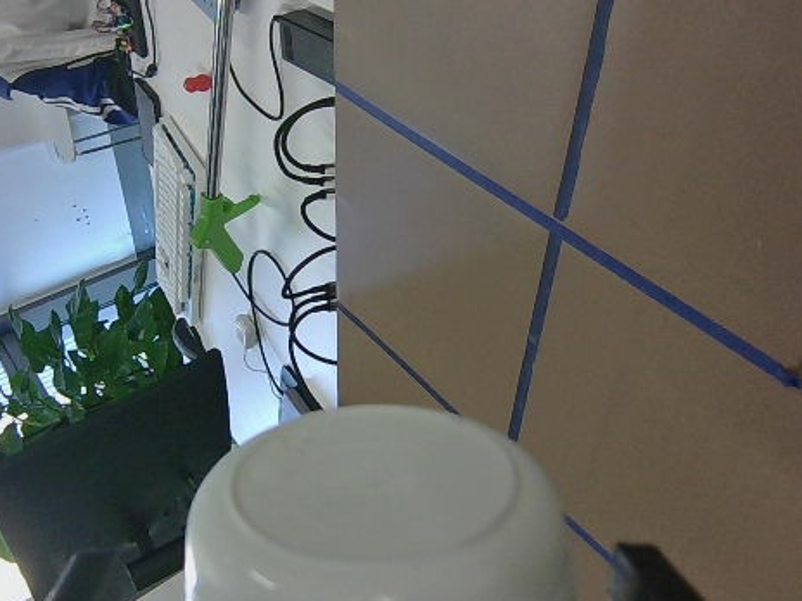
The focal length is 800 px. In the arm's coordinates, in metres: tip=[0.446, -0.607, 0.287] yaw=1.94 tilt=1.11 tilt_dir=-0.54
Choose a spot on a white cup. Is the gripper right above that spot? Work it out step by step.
White cup: at (375, 544)
Going straight down, the gripper lands: right of the image
Gap right in the image: about 0.018 m (as if seen from straight overhead; perspective puts the point's pixel left of the landing spot)
Gap up in the image: about 0.042 m
Image right, in the arm's axes = (cos(yaw), sin(yaw)) = (cos(1.94), sin(1.94)) = (-0.361, 0.933)
Image up, in the arm's axes = (-sin(yaw), cos(yaw)) = (-0.933, -0.361)
Move = gap right * image right + gap up * image up = 0.018 * (-0.361, 0.933) + 0.042 * (-0.933, -0.361) = (-0.046, 0.002) m
Goal = tip + move = (0.446, -0.607) + (-0.046, 0.002) = (0.400, -0.605) m
Length of the move = sqrt((-0.046)^2 + 0.002^2) = 0.046 m
Lined up (within 0.02 m)? 0.046 >= 0.02, so no
